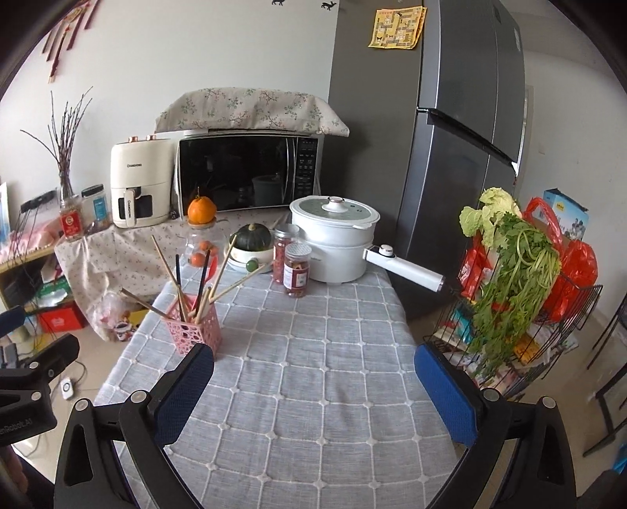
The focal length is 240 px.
**Question:** Tell me how far into the scene the surface at x=292, y=251 sits, measured from the camera. Use centimeters. Roughly is fine. Spell it out.
**Answer:** Fifty-two centimetres.

**Question:** please estimate depth for the surface at x=301, y=306
Use centimeters. Roughly is fine. Spell it out.
**Answer:** Fifty-four centimetres.

**Question:** Say the depth of the surface at x=176, y=429. Use centimeters. Roughly is fine. Spell it out.
**Answer:** Six centimetres.

**Question:** Given 40 centimetres, is the surface at x=197, y=275 nearer the camera than that?
**Answer:** Nope.

**Question:** Could you estimate how far the surface at x=200, y=457 is from the camera (centimeters)? Roughly is fine. Spell it out.
**Answer:** Twenty-three centimetres.

**Question:** Say which is more distant from the camera: the surface at x=319, y=89 or the surface at x=196, y=201.
**Answer:** The surface at x=319, y=89.

